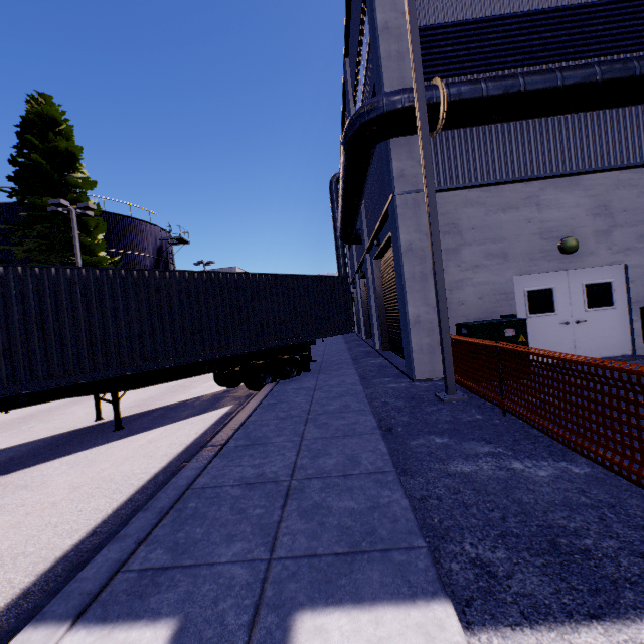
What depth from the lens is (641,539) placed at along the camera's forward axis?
2543mm

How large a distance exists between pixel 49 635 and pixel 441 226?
9573 mm

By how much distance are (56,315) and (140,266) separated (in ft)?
78.6

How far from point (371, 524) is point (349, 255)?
98.9ft

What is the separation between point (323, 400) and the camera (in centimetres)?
728

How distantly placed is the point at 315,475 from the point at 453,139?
30.0ft

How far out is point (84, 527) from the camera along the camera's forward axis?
3.77 m

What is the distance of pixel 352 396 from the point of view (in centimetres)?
735

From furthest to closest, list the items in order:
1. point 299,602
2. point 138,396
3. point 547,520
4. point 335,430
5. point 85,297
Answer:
point 138,396 → point 85,297 → point 335,430 → point 547,520 → point 299,602

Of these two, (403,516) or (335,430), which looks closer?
(403,516)

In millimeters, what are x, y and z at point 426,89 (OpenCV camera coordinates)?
(2377, -5316, 7348)

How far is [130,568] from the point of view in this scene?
264 cm

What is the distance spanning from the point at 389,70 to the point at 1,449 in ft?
43.1

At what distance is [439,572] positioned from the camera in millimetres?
2447

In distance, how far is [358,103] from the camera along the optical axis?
15.3m

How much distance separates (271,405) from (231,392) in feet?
12.1

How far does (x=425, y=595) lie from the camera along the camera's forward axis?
6.89ft

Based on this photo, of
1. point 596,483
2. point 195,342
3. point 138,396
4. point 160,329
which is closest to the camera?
point 596,483

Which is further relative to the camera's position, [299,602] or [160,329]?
[160,329]

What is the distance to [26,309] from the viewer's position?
20.2ft

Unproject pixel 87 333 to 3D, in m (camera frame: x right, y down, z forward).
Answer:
(-4.96, 0.24, 6.80)

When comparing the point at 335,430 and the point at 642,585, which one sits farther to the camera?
the point at 335,430

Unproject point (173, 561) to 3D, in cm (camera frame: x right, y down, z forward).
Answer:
(-123, 198, 266)
